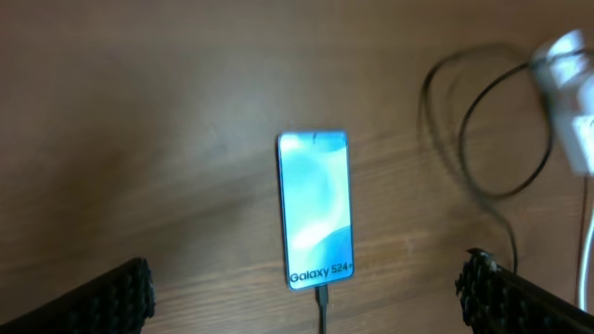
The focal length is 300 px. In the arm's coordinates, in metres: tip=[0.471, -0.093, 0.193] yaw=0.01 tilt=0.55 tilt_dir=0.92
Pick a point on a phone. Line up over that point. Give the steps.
Phone: pixel (312, 151)
Where the gripper would land: (221, 197)
Offset right in the image ~ 0.088 m
Offset up in the image ~ 0.043 m
Image right, in the arm's axes = (cos(yaw), sin(yaw)) = (cos(0.01), sin(0.01)) = (1.000, 0.010)
Image up, in the arm's axes = (-sin(yaw), cos(yaw)) = (-0.010, 1.000)
Move = offset right * image right + offset up * image up = 0.088 * (1.000, 0.010) + 0.043 * (-0.010, 1.000) = (0.088, 0.044) m
Goal = tip + move = (0.471, -0.093) + (0.088, 0.044) = (0.559, -0.049) m
Distance to move = sqrt(0.088**2 + 0.044**2) = 0.098 m
Lined up to begin with (within 0.02 m)? 0.098 >= 0.02, so no
